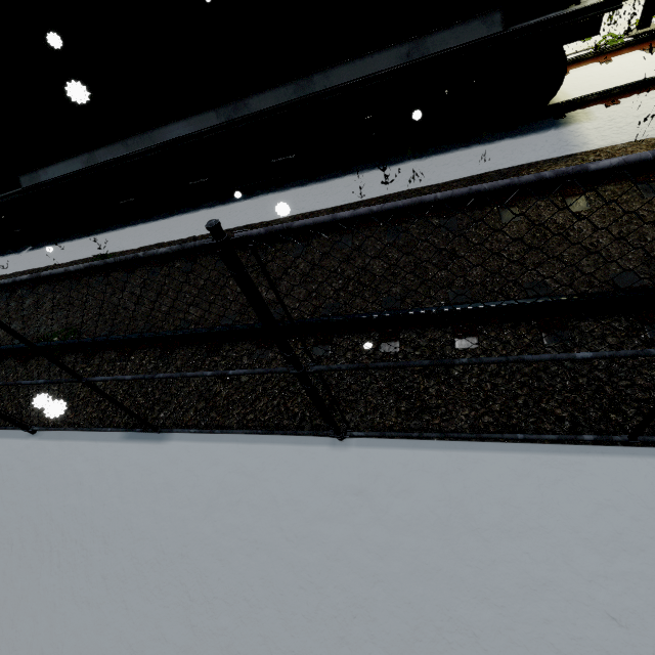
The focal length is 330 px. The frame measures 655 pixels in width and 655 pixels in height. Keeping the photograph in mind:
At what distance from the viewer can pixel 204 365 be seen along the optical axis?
3.93m

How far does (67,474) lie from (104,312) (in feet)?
9.29

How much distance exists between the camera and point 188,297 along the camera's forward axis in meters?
5.10

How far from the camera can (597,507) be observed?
2.12 metres

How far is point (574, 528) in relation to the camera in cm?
207

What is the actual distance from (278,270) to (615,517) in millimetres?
4290

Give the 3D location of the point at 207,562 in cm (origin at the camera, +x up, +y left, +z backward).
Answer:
(-186, 95, -259)

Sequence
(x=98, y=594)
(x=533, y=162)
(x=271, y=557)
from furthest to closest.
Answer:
(x=533, y=162) → (x=98, y=594) → (x=271, y=557)

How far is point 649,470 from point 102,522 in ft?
14.6

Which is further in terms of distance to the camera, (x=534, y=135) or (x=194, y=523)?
(x=534, y=135)

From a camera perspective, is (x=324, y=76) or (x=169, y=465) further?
(x=324, y=76)

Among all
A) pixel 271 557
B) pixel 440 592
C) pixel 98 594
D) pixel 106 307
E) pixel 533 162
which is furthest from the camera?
pixel 106 307

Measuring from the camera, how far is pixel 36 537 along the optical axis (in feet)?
11.5

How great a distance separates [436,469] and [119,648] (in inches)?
112

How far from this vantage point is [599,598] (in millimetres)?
1856

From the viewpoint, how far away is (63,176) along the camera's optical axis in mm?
7199

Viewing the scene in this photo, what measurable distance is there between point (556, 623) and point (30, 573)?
182 inches

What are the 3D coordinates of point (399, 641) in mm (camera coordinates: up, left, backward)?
(-1927, -443, -2012)

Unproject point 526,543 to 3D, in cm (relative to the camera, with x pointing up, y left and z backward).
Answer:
(-138, -127, -209)

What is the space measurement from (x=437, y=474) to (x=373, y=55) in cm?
582

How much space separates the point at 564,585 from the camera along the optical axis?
75.4 inches

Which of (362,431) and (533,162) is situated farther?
(533,162)

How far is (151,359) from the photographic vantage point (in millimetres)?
4281
